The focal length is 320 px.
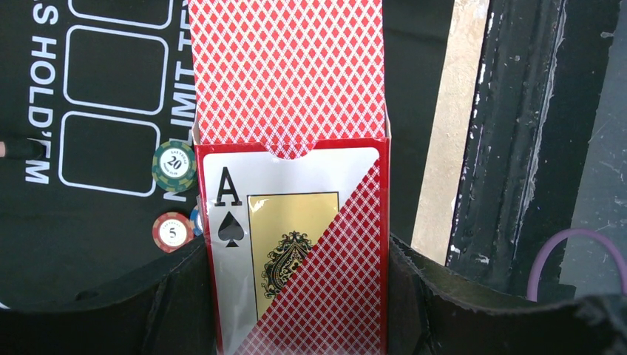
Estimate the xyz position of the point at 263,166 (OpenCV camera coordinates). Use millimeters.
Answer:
(-18, -4, 104)

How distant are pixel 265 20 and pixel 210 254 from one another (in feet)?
0.262

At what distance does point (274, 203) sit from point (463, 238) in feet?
0.852

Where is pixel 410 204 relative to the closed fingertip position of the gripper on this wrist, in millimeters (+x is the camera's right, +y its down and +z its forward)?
(97, -1, 159)

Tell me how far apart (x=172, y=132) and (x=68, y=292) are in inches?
7.69

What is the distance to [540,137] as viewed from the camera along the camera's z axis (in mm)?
295

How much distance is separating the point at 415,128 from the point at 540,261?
0.588 feet

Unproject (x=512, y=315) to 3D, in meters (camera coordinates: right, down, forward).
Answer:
(0.020, 0.014, 0.032)

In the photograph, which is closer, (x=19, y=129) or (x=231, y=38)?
(x=231, y=38)

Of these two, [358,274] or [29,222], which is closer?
[358,274]

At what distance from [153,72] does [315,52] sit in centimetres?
25.1

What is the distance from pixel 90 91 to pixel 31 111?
60 mm

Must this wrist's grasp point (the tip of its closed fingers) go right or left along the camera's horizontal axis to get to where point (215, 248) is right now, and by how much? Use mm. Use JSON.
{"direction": "left", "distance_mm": 27}

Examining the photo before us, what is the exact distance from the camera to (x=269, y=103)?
10.4 cm

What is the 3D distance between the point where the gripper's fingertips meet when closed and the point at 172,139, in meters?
0.209

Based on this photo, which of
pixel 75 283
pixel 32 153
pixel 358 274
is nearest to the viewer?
pixel 358 274

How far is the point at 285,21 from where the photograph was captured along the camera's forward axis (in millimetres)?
102

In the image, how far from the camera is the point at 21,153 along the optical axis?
28.2 cm

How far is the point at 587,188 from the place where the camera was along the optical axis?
0.299 meters

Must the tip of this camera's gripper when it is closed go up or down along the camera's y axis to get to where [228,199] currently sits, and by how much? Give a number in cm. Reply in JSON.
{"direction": "up", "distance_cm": 1.8}

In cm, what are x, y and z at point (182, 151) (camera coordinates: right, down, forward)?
(-12.1, -2.6, 28.2)

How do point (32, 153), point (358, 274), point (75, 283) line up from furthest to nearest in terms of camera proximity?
point (75, 283)
point (32, 153)
point (358, 274)

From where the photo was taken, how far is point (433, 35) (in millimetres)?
292

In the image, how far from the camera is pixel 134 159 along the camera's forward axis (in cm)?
30.1

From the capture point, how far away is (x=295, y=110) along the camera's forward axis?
104 mm

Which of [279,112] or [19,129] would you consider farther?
[19,129]

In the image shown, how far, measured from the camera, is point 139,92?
295 millimetres
